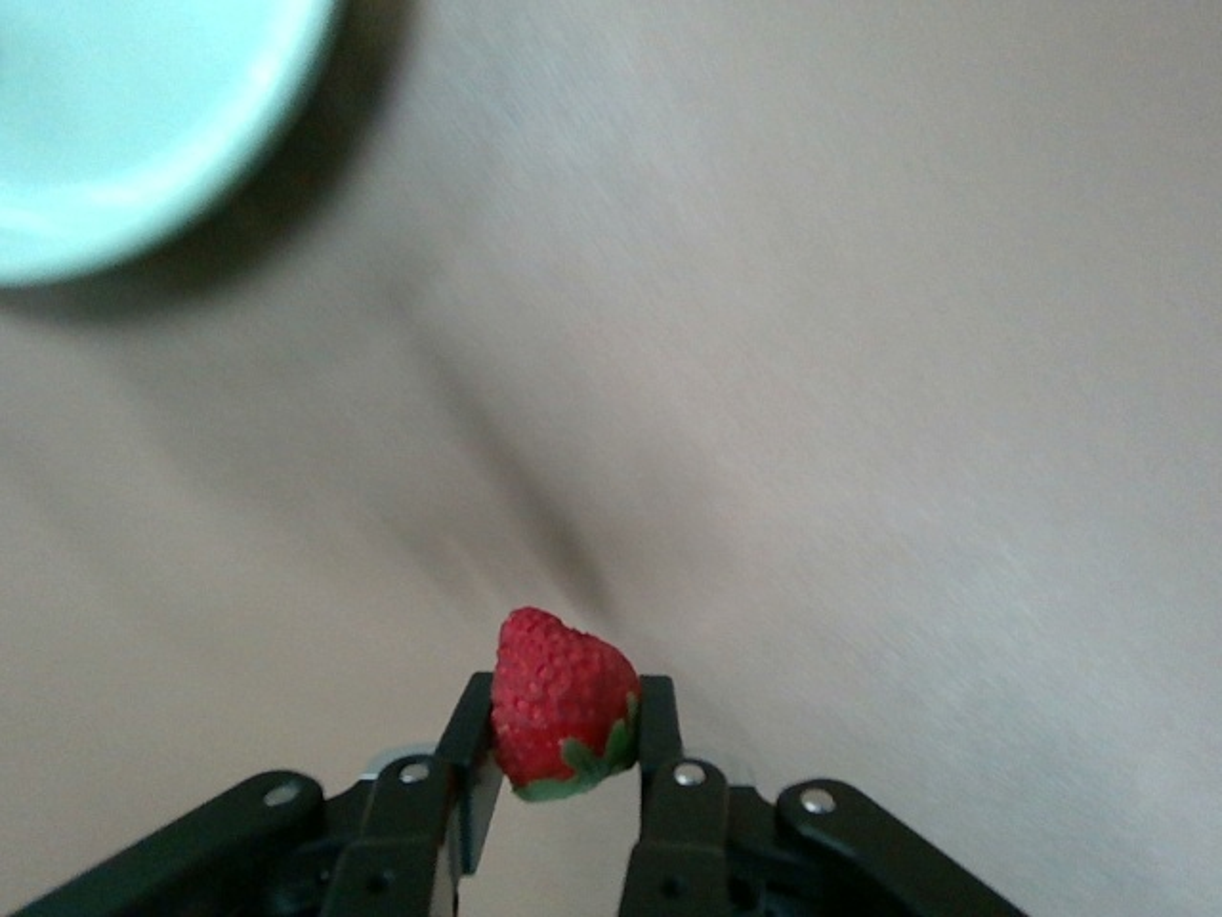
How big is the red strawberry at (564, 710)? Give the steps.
Real size ~ 3.1 cm
Opposite edges: (557, 798), (571, 628)
Size in the image = sqrt((571 - 557)**2 + (798 - 628)**2) = 171 px
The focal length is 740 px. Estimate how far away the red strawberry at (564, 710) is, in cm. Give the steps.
Depth = focal length * real size / size in the image = 740 * 3.1 / 171 = 13.4 cm
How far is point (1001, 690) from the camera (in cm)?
19.3
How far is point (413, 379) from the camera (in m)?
0.203
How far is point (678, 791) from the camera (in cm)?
11.4
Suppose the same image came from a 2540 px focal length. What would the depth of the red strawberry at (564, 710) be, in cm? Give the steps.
Depth = focal length * real size / size in the image = 2540 * 3.1 / 171 = 46.0 cm
